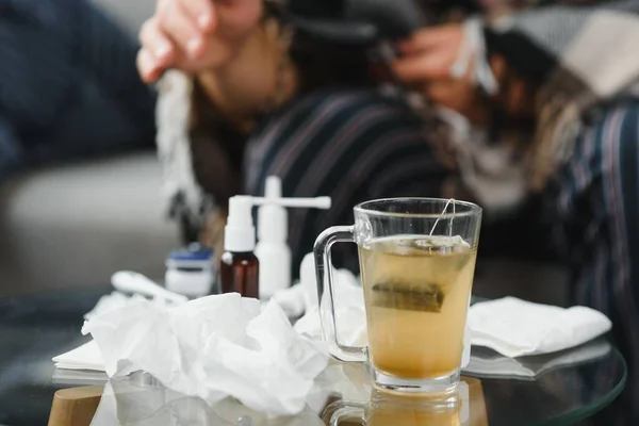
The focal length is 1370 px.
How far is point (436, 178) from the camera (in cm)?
143.9
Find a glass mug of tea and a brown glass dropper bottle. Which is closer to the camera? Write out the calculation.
Glass mug of tea: pixel (408, 288), depth ≈ 84.1 cm
Brown glass dropper bottle: pixel (240, 250), depth ≈ 99.3 cm
Compare the depths: 84.1 < 99.3
Closer to the camera: glass mug of tea
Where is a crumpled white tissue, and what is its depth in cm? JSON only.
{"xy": [212, 350], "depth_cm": 84.0}
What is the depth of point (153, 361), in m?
0.844
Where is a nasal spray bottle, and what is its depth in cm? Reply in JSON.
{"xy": [277, 235], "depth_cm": 109.7}
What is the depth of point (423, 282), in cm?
83.9
